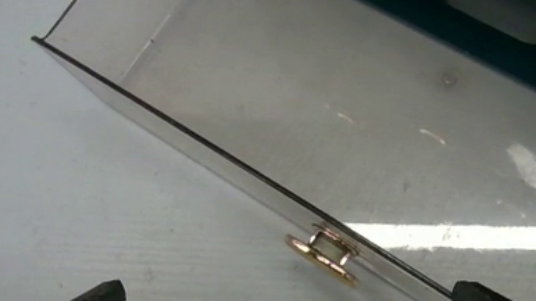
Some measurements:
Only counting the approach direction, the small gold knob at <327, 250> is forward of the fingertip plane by 6.9 cm.
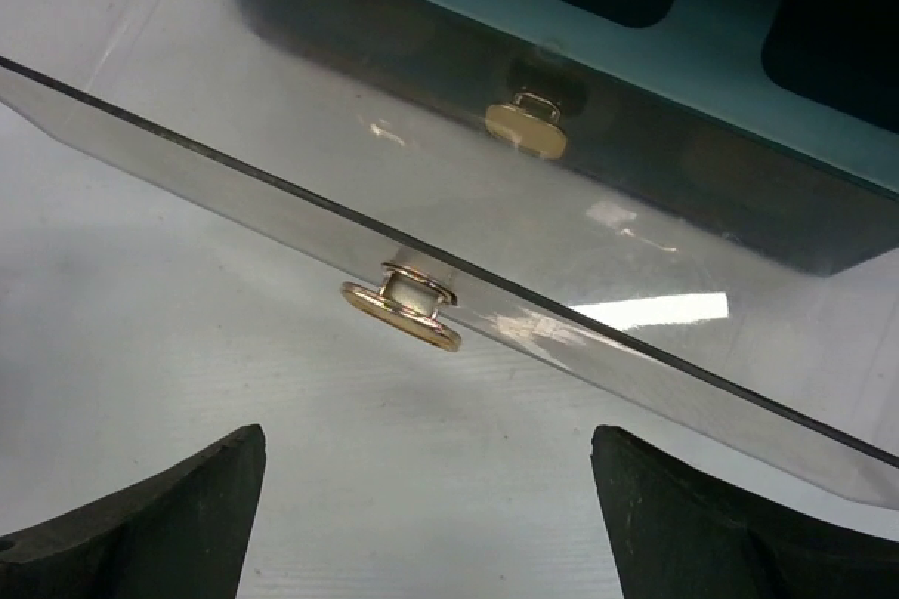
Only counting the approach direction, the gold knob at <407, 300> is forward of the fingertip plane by 4.7 cm.
